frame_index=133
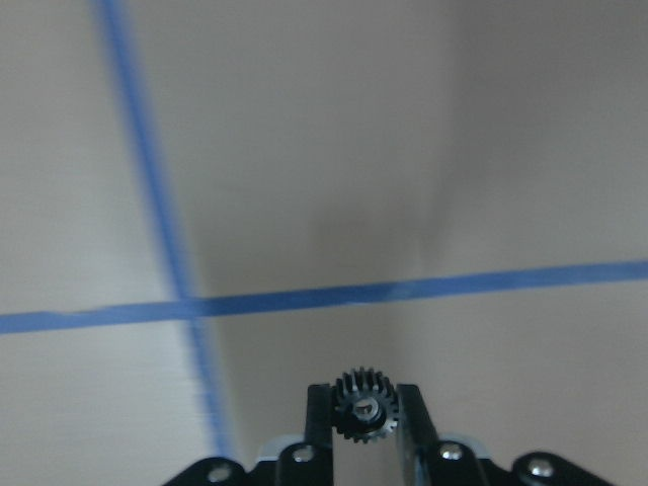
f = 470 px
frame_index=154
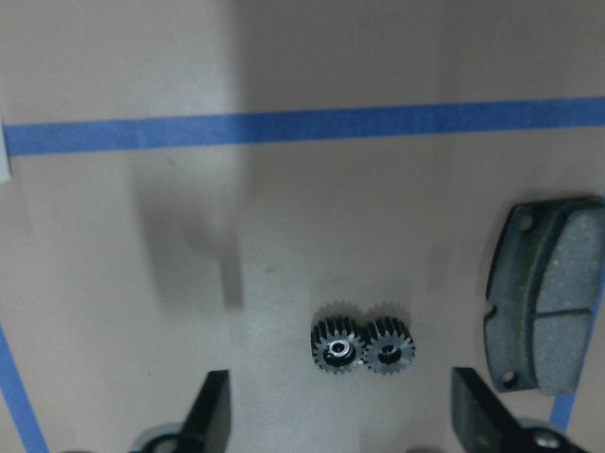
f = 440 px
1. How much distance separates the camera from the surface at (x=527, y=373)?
18.9 cm
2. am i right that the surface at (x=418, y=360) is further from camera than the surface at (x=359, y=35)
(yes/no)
yes
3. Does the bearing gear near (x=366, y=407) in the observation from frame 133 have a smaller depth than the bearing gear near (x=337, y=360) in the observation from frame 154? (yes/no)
yes
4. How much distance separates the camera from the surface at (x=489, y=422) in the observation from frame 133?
25.5 cm
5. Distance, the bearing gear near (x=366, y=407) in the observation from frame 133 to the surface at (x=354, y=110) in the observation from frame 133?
12.8 cm
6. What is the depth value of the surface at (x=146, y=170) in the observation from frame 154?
15.1 cm
